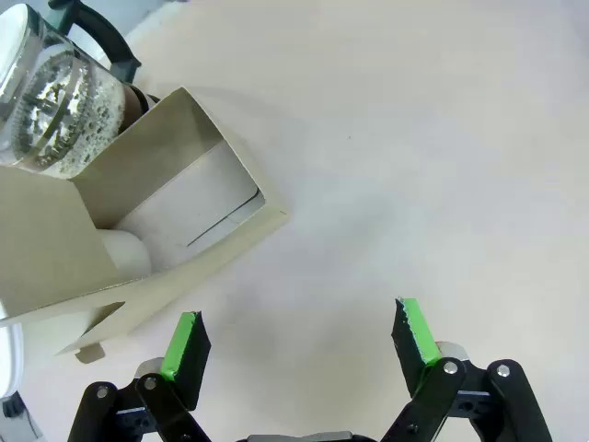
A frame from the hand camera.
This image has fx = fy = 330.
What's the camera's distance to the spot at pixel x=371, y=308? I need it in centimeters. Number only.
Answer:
23.1
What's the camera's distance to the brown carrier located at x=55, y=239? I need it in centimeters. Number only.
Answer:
13.0
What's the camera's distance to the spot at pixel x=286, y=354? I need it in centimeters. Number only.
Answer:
23.7
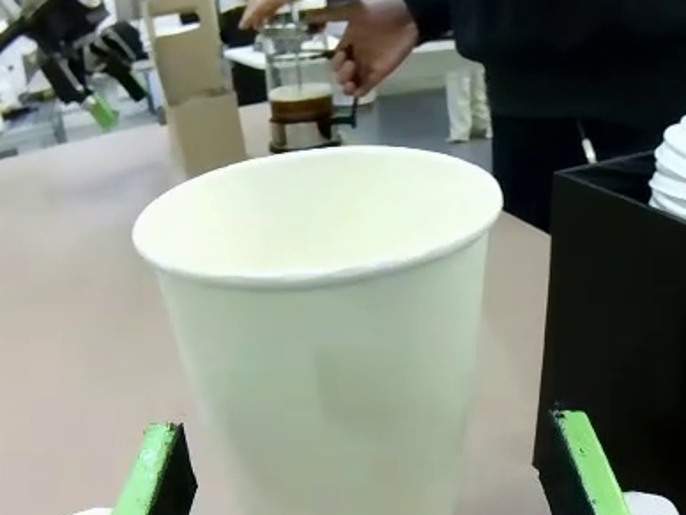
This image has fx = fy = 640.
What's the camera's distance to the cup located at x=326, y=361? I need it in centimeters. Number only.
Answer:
12.7
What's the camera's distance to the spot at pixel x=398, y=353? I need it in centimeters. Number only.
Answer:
13.0
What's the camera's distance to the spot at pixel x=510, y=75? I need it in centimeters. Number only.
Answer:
65.0
